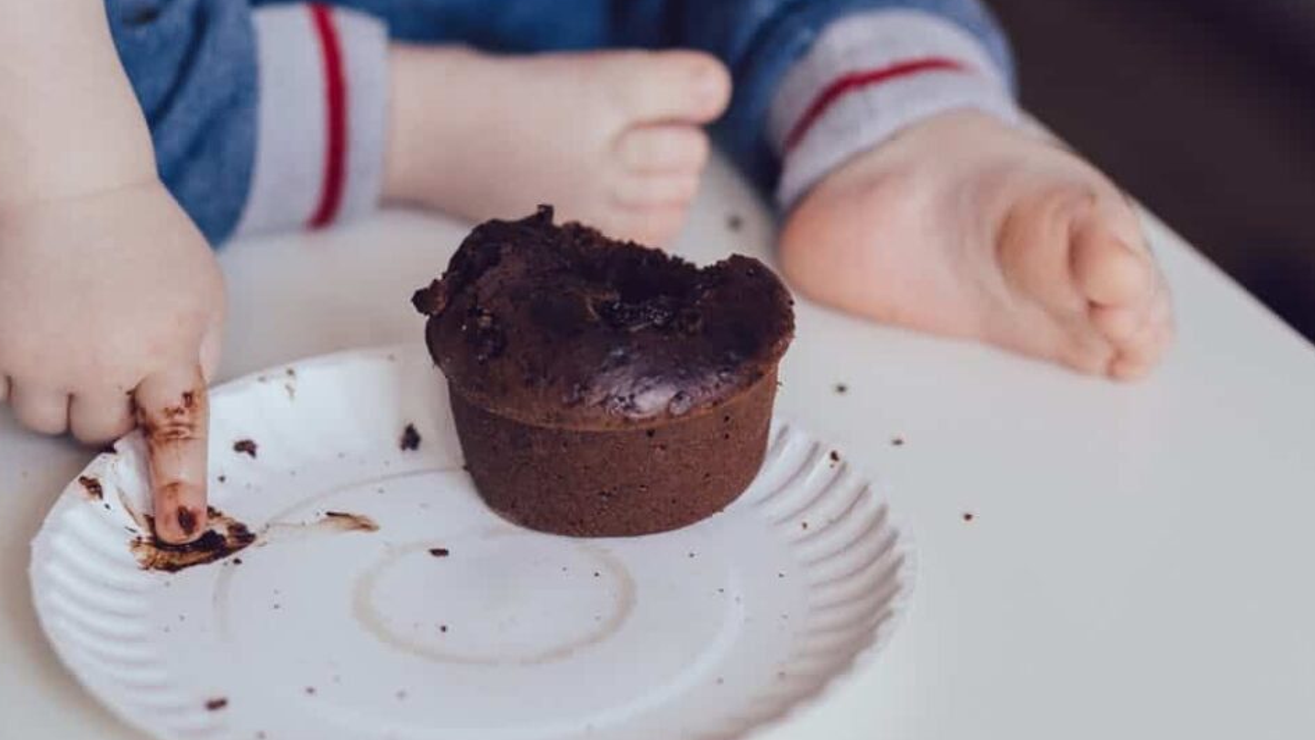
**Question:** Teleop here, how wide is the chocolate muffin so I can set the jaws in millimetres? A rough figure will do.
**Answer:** 76 mm

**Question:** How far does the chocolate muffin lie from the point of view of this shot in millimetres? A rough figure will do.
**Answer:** 569 mm

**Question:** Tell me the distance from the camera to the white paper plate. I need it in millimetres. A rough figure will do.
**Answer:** 573 mm

